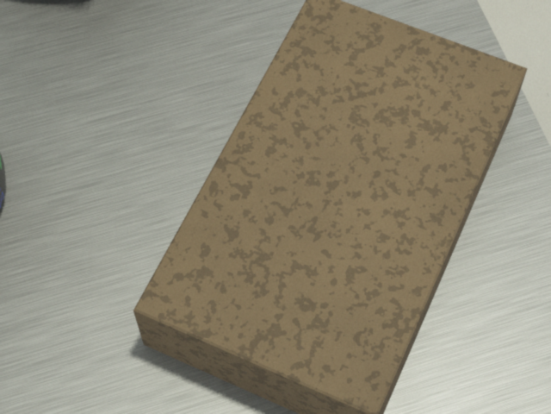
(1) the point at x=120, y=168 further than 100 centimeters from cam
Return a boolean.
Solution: False
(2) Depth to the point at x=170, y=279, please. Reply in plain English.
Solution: Around 41.9 centimeters.
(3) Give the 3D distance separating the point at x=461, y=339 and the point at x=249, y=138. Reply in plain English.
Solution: They're about 11.5 centimeters apart.
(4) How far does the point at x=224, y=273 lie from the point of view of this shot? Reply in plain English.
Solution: Somewhere near 42.0 centimeters.
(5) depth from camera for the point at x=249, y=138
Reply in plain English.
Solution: Depth: 44.6 centimeters.
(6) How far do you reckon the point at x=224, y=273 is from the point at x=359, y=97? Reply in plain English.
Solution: Approximately 9.3 centimeters.
